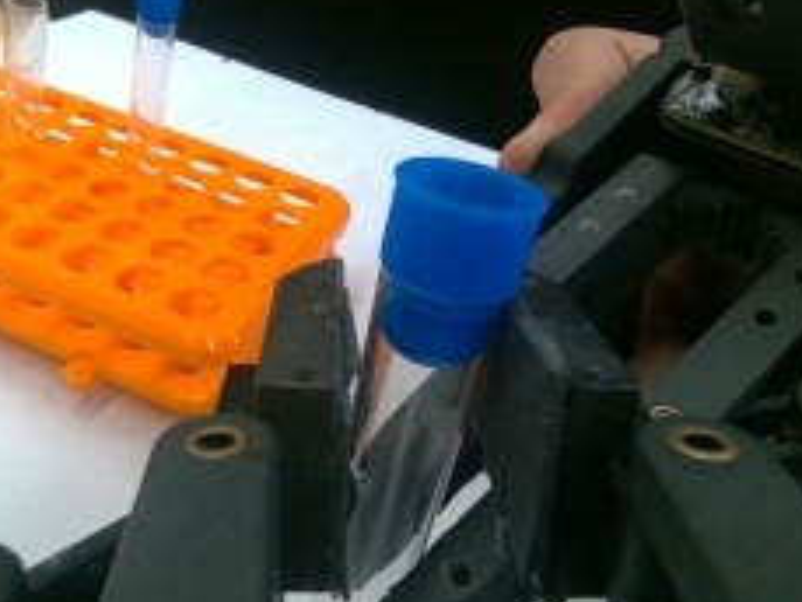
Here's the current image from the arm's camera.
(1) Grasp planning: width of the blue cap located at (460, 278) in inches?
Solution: Best guess: 0.6in.
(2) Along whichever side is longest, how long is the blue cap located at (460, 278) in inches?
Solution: Best guess, 0.9in.
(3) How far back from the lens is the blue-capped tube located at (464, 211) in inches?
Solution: Maybe 3.1in.
